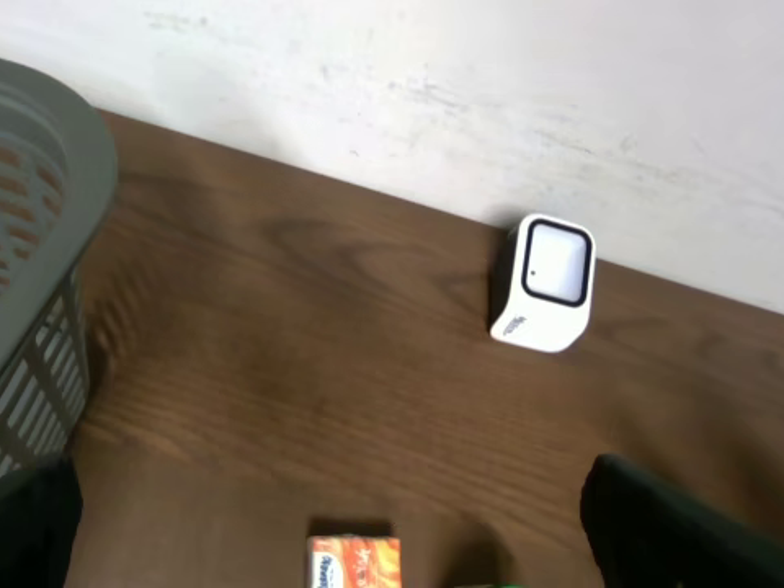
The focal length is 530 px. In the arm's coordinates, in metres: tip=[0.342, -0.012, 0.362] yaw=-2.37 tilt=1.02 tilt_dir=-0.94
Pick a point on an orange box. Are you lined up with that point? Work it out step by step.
Orange box: at (353, 562)
Where the gripper would land if it went straight down: (210, 583)
Error right in the picture: about 0.104 m
Error up in the picture: about 0.016 m
Picture right, in the arm's axes = (cos(yaw), sin(yaw)) = (cos(-2.37), sin(-2.37)) = (-0.717, -0.697)
Picture up, in the arm's axes = (-sin(yaw), cos(yaw)) = (0.697, -0.717)
Move = error right * picture right + error up * picture up = 0.104 * (-0.717, -0.697) + 0.016 * (0.697, -0.717) = (-0.063, -0.084) m
New position = tip + move = (0.342, -0.012) + (-0.063, -0.084) = (0.279, -0.096) m
Distance to move = sqrt((-0.063)^2 + (-0.084)^2) = 0.105 m
Lined up (within 0.02 m)? 0.105 >= 0.02, so no
